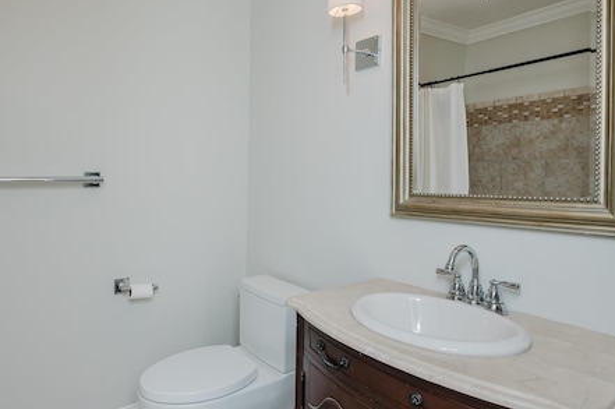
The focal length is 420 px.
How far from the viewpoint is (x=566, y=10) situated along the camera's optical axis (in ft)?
3.81

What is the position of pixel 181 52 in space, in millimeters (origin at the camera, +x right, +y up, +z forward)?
(-668, 803, 2130)

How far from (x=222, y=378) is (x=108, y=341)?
2.43 feet

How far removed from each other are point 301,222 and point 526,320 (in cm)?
106

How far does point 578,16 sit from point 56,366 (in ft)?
7.70

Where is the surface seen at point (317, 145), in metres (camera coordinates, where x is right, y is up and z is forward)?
(0.04, 0.27, 1.91)

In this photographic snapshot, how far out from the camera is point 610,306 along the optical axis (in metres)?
1.09

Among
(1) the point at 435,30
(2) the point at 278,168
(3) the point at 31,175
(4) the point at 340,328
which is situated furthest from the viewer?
(2) the point at 278,168

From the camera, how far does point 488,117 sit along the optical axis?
1347 millimetres

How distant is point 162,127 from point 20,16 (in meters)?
0.76

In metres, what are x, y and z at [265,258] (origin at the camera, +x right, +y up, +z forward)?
(-0.24, -0.30, 2.27)

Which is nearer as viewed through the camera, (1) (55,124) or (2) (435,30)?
(2) (435,30)

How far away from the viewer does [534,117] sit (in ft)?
4.07

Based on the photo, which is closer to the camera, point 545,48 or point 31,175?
point 545,48

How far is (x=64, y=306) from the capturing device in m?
1.86

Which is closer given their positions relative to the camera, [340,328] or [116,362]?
[340,328]

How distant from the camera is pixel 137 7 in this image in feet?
6.50

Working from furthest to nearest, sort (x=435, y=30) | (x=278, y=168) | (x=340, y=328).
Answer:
1. (x=278, y=168)
2. (x=435, y=30)
3. (x=340, y=328)

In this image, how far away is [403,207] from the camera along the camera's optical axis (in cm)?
154

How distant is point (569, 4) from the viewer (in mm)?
1154

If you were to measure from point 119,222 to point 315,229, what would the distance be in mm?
959

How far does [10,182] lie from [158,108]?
75 centimetres

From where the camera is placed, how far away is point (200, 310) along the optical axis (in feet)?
7.42
